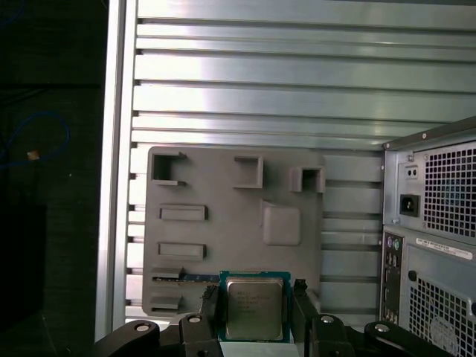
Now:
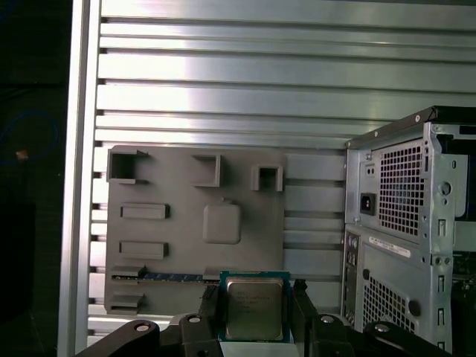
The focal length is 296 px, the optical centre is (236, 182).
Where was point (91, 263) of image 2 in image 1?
[128, 265]
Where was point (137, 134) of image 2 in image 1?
[174, 136]
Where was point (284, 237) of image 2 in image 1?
[322, 238]
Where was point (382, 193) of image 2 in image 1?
[428, 194]
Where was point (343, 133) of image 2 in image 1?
[377, 134]
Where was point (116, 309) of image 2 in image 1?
[156, 311]
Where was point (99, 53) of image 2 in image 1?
[135, 54]
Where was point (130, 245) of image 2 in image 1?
[169, 247]
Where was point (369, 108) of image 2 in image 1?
[404, 110]
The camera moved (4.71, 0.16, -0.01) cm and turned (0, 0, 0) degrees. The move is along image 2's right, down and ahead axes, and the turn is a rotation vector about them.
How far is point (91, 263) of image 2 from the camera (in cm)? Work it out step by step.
In image 1: (128, 265)
Lens distortion: small
With the camera's turn undone = (128, 265) rotated by (0, 0, 0) degrees = (128, 265)
Shift in x = 128 - 91 = 37 px
Pixels from centre = 128 - 236 = -108 px
Depth = (focal length * move right - pixels from centre * move ahead) / shift = (296 * 4.71 - (-108) * (-0.01)) / 37 = (1394.16 - 1.08) / 37 = 1393.08 / 37 = 37.7 cm
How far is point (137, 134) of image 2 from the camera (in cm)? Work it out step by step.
In image 1: (174, 136)
Lens distortion: small
With the camera's turn undone = (174, 136) rotated by (0, 0, 0) degrees = (174, 136)
Shift in x = 174 - 137 = 37 px
Pixels from centre = 174 - 236 = -62 px
Depth = (focal length * move right - pixels from centre * move ahead) / shift = (296 * 4.71 - (-62) * (-0.01)) / 37 = (1394.16 - 0.62) / 37 = 1393.54 / 37 = 37.7 cm
